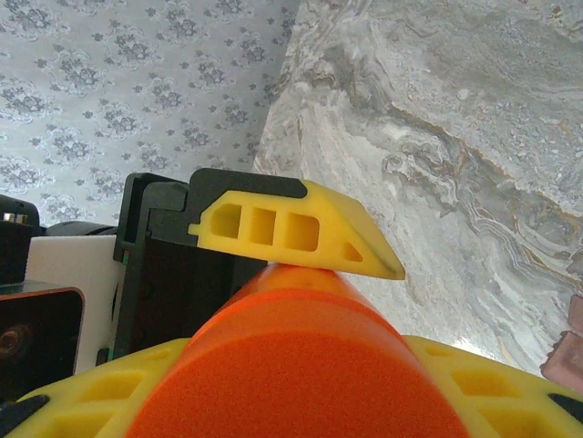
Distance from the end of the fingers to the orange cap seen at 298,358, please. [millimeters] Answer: 48 millimeters.
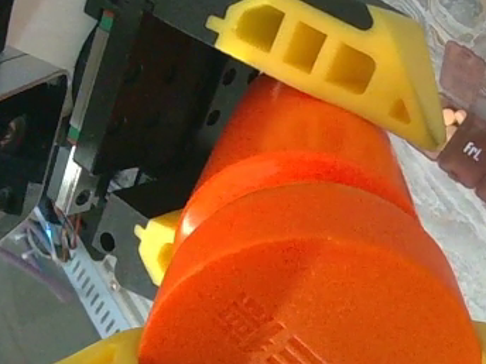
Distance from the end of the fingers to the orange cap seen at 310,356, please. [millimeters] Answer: 18 millimeters.
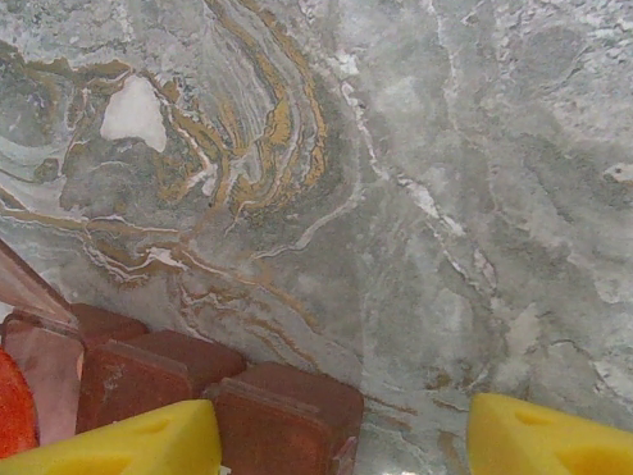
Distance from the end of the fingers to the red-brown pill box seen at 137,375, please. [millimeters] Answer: 43 millimeters.
